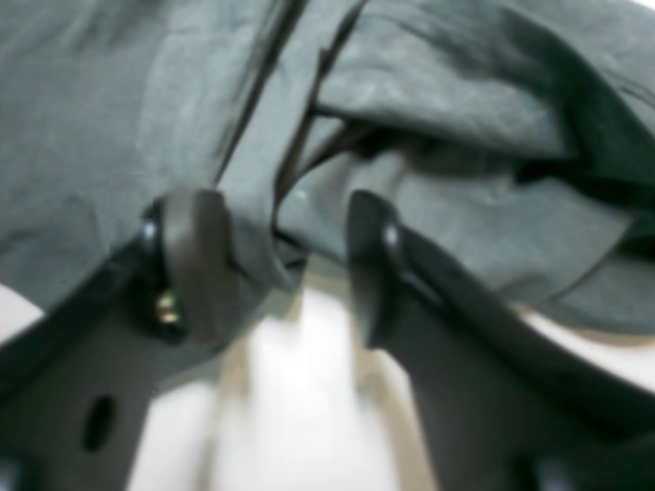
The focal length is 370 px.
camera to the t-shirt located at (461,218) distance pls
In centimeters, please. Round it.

~12cm.

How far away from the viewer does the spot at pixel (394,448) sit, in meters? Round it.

~0.14m.

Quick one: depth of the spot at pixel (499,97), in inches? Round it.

~5in.

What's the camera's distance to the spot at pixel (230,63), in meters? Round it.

~0.13m.

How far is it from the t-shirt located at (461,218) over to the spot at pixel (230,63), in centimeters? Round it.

~10cm.

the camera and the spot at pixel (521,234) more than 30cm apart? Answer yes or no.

No.

